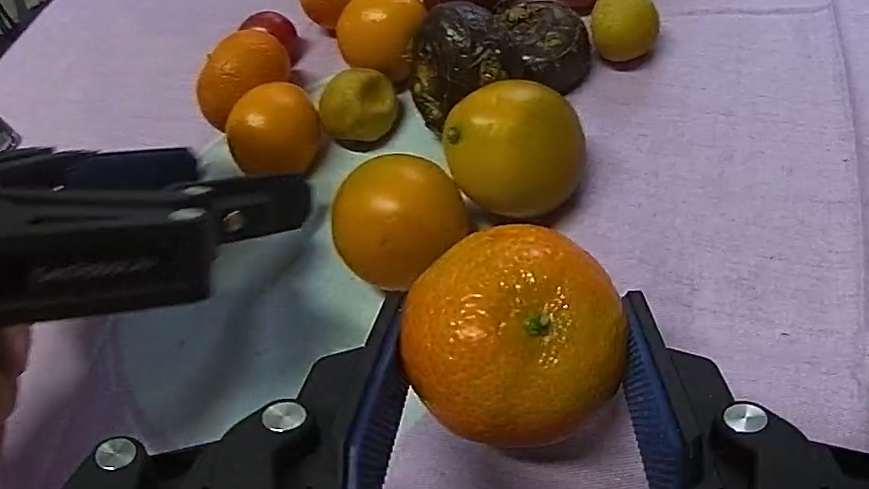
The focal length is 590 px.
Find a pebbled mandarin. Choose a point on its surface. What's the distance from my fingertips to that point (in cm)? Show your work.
Where the fingertips would meet: pixel (521, 320), depth ≈ 12.9 cm
Pebbled mandarin: pixel (514, 366), depth ≈ 9.3 cm
Forward = object depth - fingertip depth = 9.3 - 12.9 = -3.6 cm
Right of the fingertips ≈ -0.2 cm
Down from the fingertips ≈ -0.2 cm
Total distance = √(forward² + right² + down²) = √((-3.6)² + (-0.2)² + (-0.2)²) = 3.6 cm
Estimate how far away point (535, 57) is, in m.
0.19
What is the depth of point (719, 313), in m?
0.14
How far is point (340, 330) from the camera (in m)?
0.16
